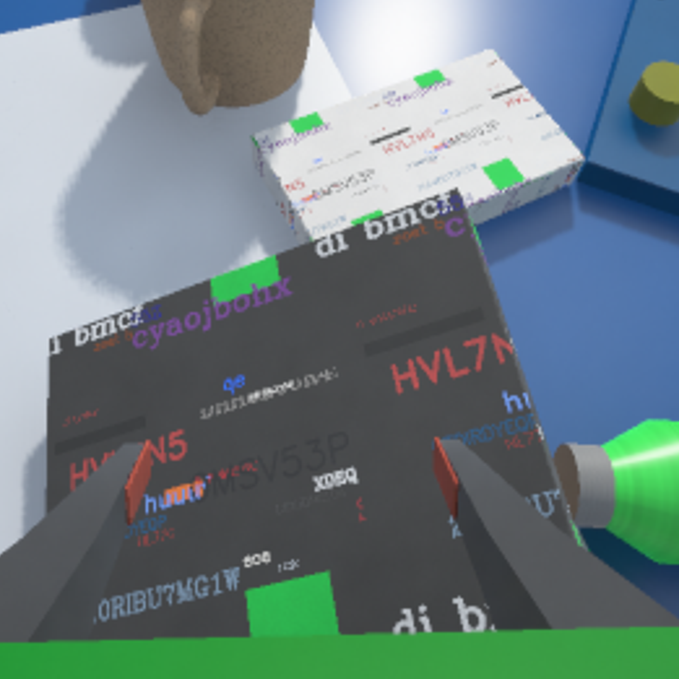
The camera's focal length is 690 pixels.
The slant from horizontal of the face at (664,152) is 0°.
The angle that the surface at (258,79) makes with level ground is 84°.
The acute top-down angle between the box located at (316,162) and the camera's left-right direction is 28°.
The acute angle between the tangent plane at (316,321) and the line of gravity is 66°.
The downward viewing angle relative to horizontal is 66°.
